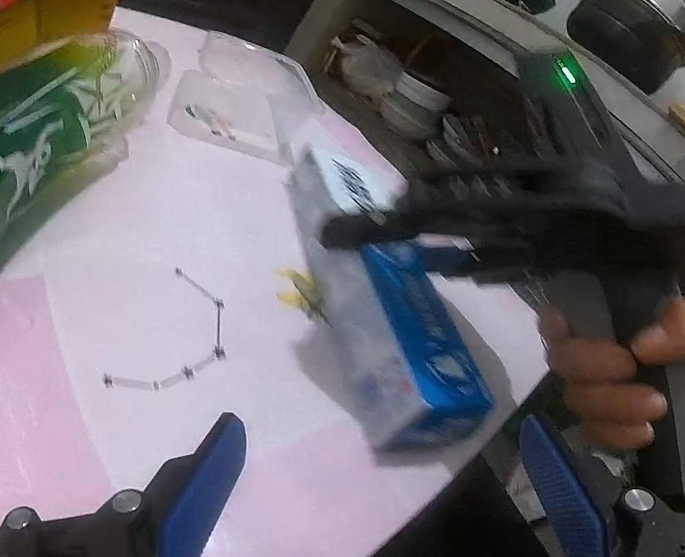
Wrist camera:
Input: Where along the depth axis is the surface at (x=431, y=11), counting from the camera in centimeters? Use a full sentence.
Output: The camera sees the surface at (x=431, y=11) at a depth of 78.2cm.
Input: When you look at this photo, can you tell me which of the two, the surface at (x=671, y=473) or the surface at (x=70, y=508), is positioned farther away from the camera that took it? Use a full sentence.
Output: Looking at the surface at (x=671, y=473) and the surface at (x=70, y=508), the one further back is the surface at (x=671, y=473).
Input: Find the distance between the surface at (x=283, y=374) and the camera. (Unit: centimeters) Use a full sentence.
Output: Looking through the camera, the surface at (x=283, y=374) is about 16.8cm away.
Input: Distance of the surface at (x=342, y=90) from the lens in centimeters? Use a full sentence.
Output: The range from the camera to the surface at (x=342, y=90) is 111.3cm.
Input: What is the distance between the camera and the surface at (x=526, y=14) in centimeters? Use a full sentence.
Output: As far as I can tell, the surface at (x=526, y=14) is 60.5cm from the camera.
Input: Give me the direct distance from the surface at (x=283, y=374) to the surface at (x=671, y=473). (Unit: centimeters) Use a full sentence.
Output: The distance separating the surface at (x=283, y=374) and the surface at (x=671, y=473) is roughly 16.9cm.
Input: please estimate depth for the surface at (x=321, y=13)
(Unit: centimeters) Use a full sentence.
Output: The surface at (x=321, y=13) lies at roughly 104.4cm from the camera.
